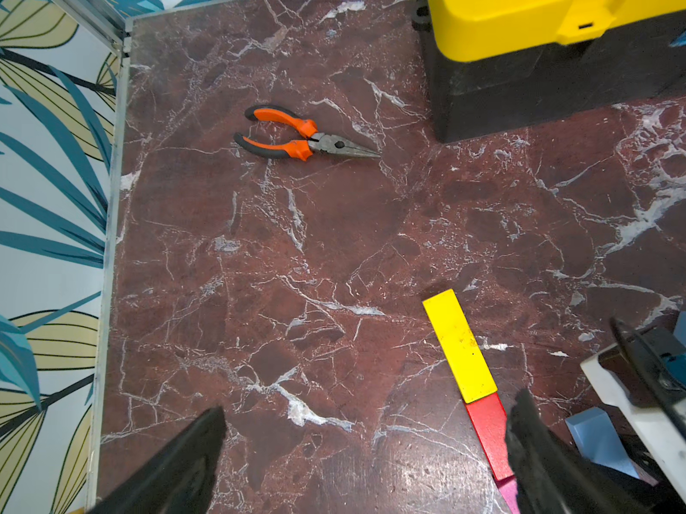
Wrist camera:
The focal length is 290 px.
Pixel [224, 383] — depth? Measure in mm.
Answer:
310 millimeters
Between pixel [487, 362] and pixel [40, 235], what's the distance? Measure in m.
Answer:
0.499 meters
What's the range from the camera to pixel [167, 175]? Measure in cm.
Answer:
35.9 centimeters
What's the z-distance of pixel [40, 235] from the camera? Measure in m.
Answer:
0.354 meters
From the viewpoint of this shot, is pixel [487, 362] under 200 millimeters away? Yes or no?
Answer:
No
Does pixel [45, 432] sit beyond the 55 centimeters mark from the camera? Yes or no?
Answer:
No
